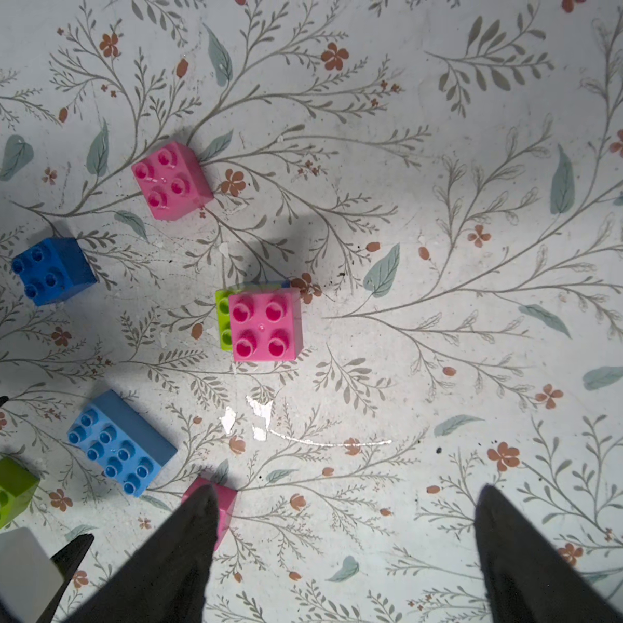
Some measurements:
[request] Please give the horizontal and the vertical move that line up the jaws with the pink square seen at <169, 176>. Report lengths in mm.
[reply] left: 107 millimeters, then up: 60 millimeters
[request] How far are the tips of the gripper jaws from the lime green brick seen at <3, 489>? Report lengths in mm.
[reply] 304 millimeters
[request] My fingers vs the pink brick seen at <231, 494>: how far apart, left to right? Report lengths in mm.
[reply] left: 87 millimeters
[request] If I'm looking through this camera, how far away is the pink brick seen at <231, 494>? Report lengths in mm.
[reply] 250 millimeters
[request] What's the depth of the pink square seen at <169, 176> in this frame? Report lengths in mm.
[reply] 203 millimeters
